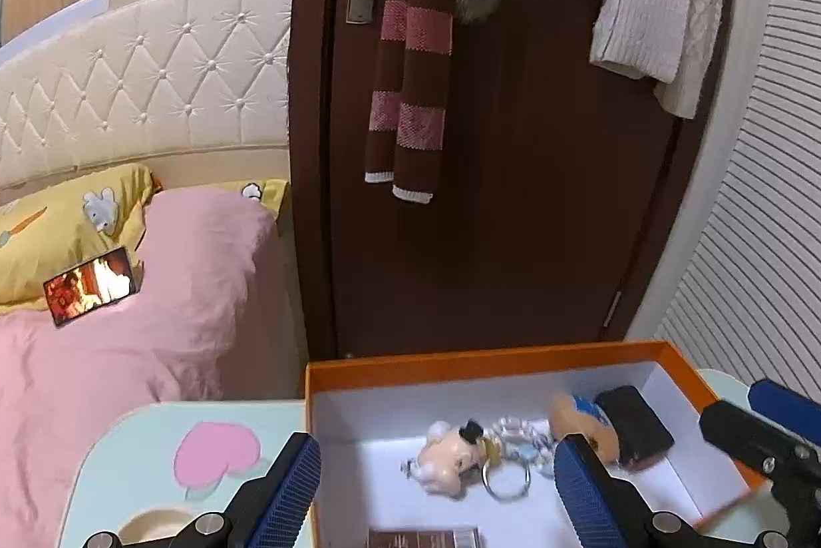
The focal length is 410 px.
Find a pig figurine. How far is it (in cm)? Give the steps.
Position in the image: (450, 453)
Opposite edges: (423, 488), (476, 422)
Apparent span = √((476 - 423)² + (488 - 422)²) = 85 px
True span ≈ 4.6 cm
Distance from the camera = focal length · true span / apparent span = 410 · 4.6 / 85 = 22.2 cm
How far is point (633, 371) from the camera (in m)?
0.260
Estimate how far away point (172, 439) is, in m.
0.220
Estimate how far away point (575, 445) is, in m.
0.100
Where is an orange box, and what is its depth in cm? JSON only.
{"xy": [372, 411], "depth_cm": 22.1}
